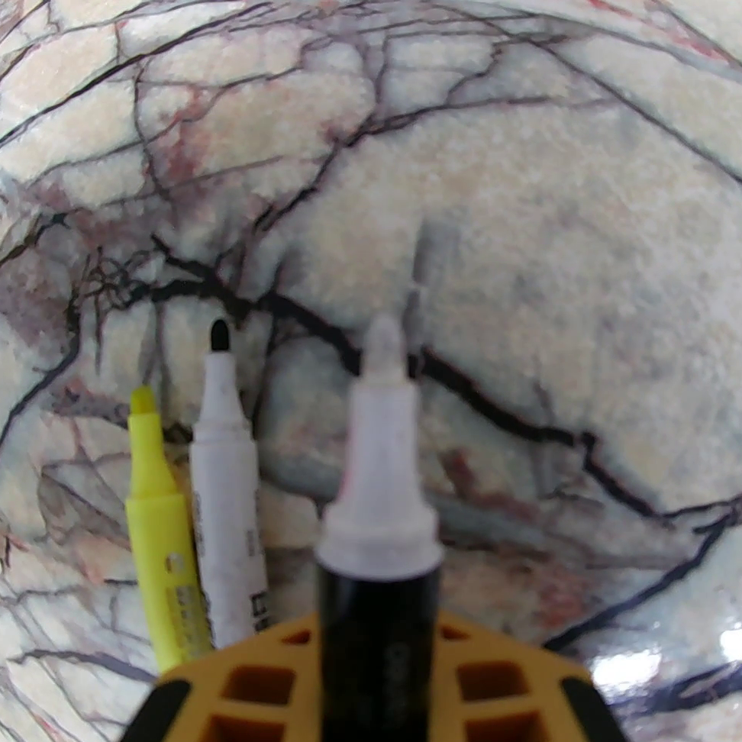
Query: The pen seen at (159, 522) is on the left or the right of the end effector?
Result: left
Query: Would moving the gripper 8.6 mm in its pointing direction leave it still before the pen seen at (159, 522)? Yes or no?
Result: yes
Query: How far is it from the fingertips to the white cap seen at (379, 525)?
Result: 2.0 in
